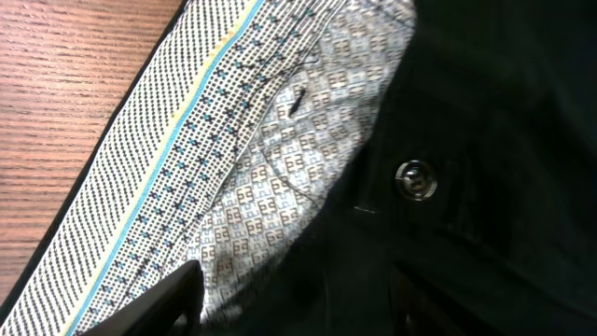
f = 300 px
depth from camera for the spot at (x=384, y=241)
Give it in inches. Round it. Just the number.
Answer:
5
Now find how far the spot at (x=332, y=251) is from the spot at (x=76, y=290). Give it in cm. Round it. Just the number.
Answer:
10
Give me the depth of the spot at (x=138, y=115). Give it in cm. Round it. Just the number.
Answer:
11
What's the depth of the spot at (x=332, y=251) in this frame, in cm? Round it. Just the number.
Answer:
12
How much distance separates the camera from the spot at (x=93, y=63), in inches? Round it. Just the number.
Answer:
4
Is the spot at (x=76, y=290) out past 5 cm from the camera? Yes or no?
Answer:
yes
